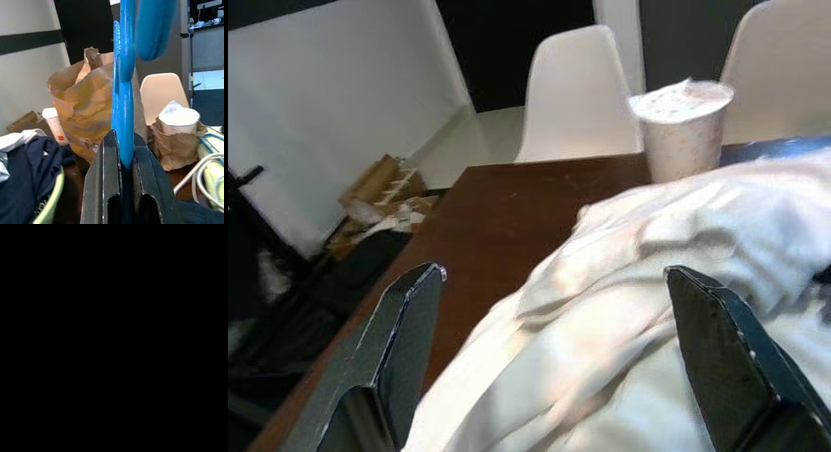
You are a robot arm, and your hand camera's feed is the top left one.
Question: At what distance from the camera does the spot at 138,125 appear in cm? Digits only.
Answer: 37.1

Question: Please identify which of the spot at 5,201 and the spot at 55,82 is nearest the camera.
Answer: spot at 5,201

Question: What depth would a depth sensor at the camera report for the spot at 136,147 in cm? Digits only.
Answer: 8.5

